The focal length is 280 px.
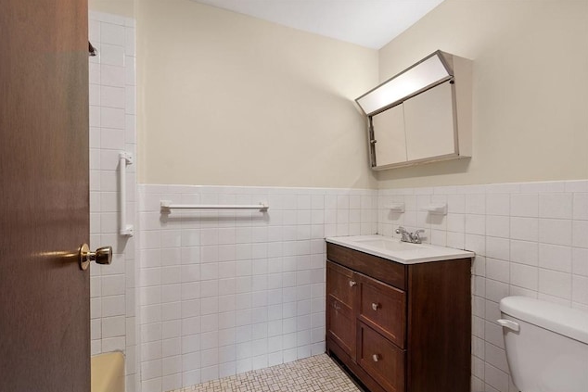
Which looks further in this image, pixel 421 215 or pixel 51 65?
pixel 421 215

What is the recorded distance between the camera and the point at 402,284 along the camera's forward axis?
139 centimetres

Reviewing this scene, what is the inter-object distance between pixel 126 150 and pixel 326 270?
5.05 ft

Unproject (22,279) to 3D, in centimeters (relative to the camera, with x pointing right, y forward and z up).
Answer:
(-43, 44, -13)

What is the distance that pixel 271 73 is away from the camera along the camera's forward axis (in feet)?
6.46

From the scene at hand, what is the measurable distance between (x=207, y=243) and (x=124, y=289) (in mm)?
503

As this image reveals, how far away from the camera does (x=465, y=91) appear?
5.21 ft

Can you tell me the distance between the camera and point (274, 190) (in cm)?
197

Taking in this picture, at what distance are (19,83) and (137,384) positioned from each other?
1.77 m

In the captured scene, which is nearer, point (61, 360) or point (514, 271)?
point (61, 360)

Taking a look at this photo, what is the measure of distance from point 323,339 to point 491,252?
51.3 inches

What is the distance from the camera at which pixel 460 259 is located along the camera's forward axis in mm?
1512

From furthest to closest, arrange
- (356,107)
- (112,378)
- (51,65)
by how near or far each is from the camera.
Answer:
1. (356,107)
2. (112,378)
3. (51,65)

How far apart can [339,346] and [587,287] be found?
4.44ft

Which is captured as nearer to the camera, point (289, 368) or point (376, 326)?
point (376, 326)

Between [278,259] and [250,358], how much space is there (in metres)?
0.68

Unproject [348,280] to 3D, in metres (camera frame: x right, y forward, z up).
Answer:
(0.36, 1.83, -0.55)

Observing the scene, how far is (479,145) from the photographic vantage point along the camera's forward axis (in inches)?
61.7

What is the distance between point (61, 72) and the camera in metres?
0.58

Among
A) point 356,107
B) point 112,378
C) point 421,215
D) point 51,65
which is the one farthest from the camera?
point 356,107

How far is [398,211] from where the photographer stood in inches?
82.6

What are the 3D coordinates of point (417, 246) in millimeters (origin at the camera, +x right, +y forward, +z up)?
(789, 1775, -325)

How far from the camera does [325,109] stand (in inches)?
84.2
